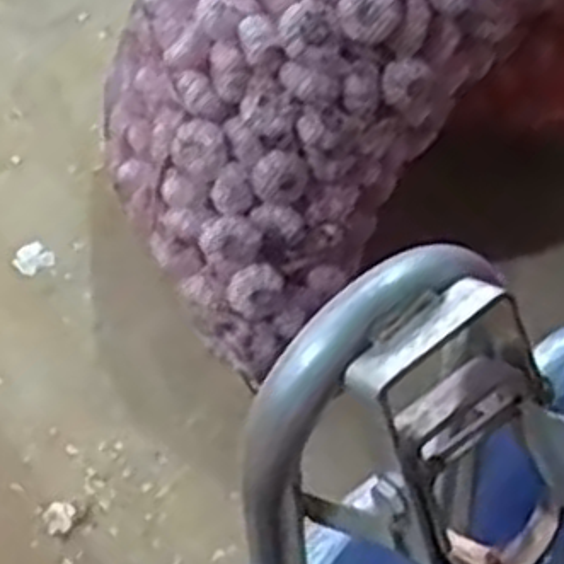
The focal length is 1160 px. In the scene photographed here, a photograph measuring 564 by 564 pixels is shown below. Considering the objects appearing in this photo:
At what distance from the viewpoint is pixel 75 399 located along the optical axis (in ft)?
4.025

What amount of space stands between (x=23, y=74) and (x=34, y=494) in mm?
665

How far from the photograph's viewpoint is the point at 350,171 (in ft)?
3.676

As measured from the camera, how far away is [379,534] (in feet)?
1.491

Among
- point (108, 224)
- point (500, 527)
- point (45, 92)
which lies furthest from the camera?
point (45, 92)

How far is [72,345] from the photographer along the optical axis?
1.255 metres

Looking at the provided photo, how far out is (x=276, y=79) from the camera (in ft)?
3.492

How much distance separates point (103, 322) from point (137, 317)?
57 mm

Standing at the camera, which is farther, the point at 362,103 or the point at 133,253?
the point at 133,253

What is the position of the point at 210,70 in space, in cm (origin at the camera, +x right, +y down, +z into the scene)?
(-6.8, -20.0, 109.2)

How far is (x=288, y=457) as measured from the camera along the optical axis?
449mm

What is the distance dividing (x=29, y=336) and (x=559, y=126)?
0.690 meters

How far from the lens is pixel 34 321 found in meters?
1.268

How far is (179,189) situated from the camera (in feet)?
3.734

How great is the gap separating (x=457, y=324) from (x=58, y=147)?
1.140 m

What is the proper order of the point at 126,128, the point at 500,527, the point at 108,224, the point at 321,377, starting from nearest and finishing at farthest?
1. the point at 321,377
2. the point at 500,527
3. the point at 126,128
4. the point at 108,224

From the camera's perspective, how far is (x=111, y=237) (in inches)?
52.68

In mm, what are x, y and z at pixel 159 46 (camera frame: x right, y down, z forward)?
(-125, -240, 1173)

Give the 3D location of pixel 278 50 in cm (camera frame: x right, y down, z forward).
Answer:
(-0.3, -21.2, 105.0)

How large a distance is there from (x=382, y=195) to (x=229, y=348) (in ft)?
0.821

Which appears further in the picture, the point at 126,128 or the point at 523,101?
the point at 523,101

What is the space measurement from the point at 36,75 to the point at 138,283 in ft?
1.359

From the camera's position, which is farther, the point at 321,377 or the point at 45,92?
the point at 45,92
